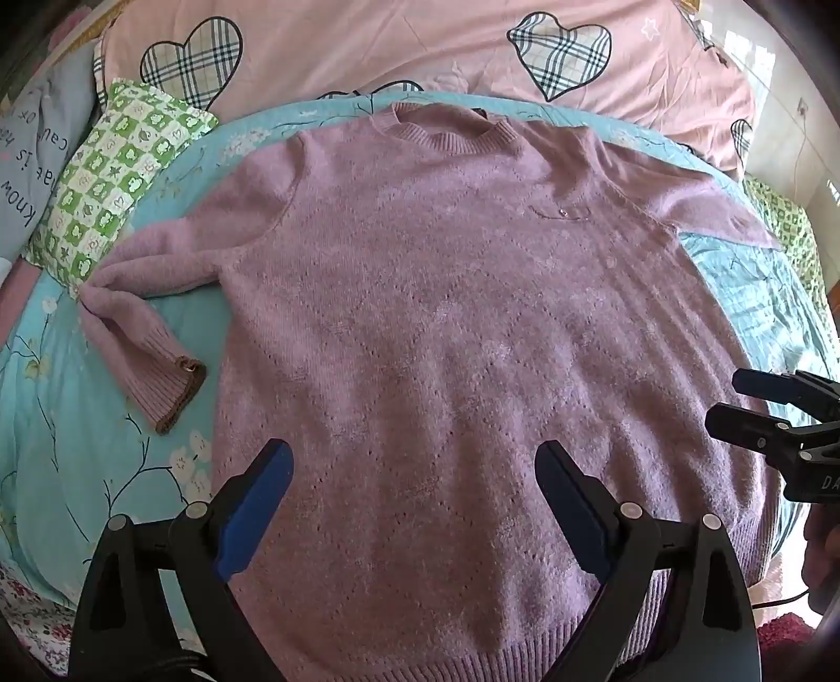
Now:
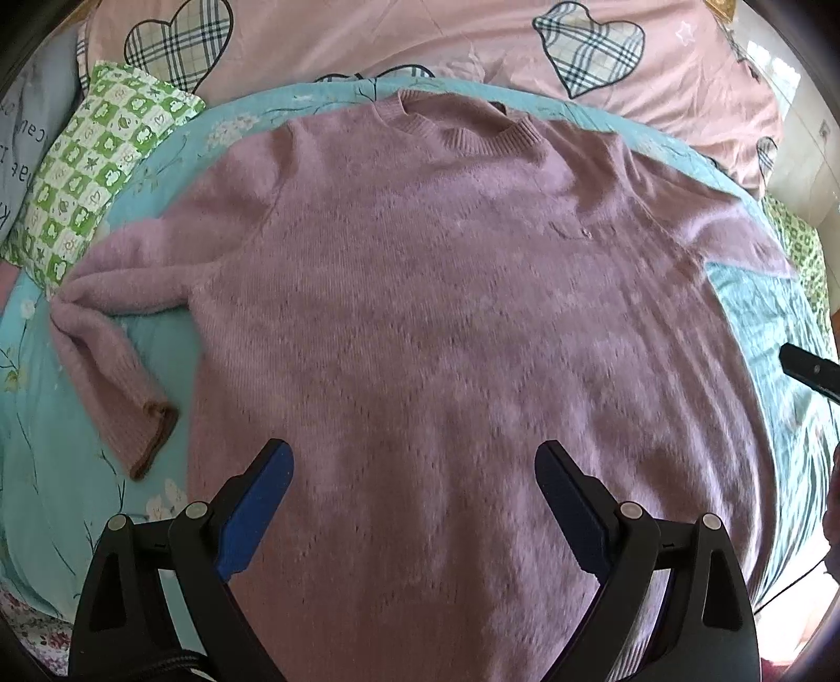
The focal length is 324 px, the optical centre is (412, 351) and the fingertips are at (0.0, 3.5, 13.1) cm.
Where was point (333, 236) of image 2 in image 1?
[343, 224]
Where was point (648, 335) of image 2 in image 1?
[624, 292]
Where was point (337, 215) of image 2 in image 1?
[345, 208]
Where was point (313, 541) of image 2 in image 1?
[330, 468]
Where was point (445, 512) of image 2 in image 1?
[449, 433]
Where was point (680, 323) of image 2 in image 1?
[655, 281]
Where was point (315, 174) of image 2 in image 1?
[324, 176]
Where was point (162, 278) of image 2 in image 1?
[193, 260]
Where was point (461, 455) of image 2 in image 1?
[460, 385]
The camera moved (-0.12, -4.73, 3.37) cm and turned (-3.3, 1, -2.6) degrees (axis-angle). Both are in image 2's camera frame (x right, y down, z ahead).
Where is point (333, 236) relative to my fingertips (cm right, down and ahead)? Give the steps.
In image 1: (343, 224)
Lens distortion: too large to triangulate
Estimated depth ≈ 23.7 cm
Right of the camera ≈ -6.2 cm
Down from the camera ≈ -9.0 cm
Offset = (right, down, depth) - fingertips = (-6.2, -9.0, 23.7) - (0.0, 3.5, 13.1) = (-6.2, -12.5, 10.6) cm
Would the fingertips close on that exact spot? no
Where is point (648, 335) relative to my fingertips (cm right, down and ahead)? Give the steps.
In image 1: (624, 292)
Lens distortion: too large to triangulate
Estimated depth ≈ 21.8 cm
Right of the camera ≈ 19.6 cm
Down from the camera ≈ -1.3 cm
Offset = (right, down, depth) - fingertips = (19.6, -1.3, 21.8) - (0.0, 3.5, 13.1) = (19.6, -4.8, 8.7) cm
Would the fingertips close on that exact spot? no
